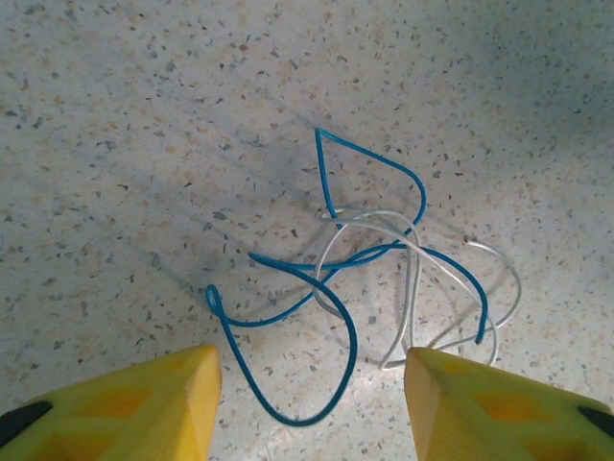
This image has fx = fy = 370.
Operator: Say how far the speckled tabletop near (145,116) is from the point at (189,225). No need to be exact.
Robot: 4 centimetres
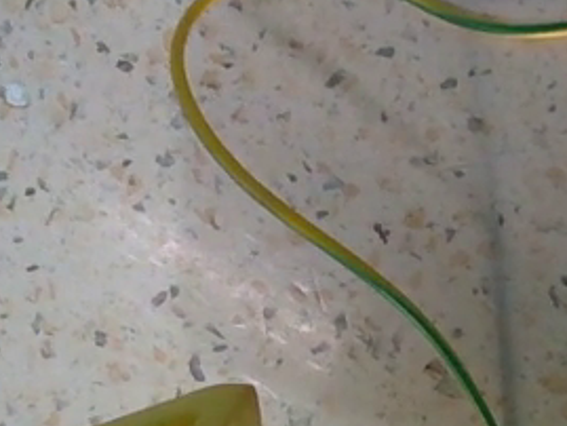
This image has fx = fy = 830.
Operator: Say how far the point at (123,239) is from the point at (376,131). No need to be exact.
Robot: 4 centimetres
